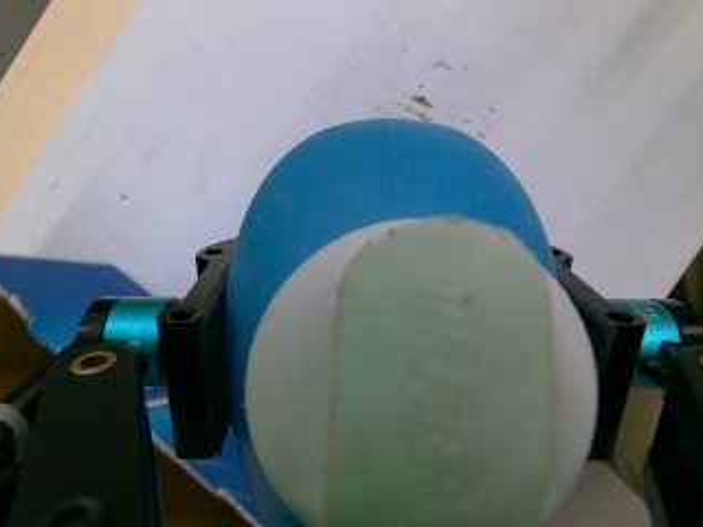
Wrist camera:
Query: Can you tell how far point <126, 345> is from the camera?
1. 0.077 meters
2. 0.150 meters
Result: 1
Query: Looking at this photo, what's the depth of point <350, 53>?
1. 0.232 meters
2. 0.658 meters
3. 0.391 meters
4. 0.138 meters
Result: 3
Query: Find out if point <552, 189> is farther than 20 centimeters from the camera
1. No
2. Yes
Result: 2
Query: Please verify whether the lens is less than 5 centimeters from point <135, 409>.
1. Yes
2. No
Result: 2
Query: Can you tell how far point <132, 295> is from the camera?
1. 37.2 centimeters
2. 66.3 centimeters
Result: 1
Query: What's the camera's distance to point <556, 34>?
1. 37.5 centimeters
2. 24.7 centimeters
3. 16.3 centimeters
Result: 1
